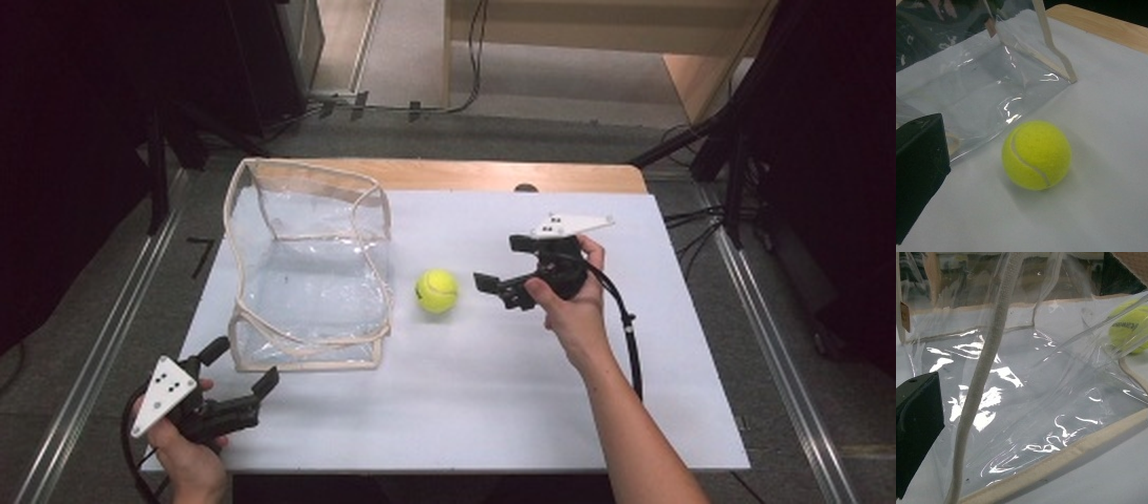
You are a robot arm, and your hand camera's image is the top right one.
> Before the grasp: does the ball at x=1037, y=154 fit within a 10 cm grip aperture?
Yep
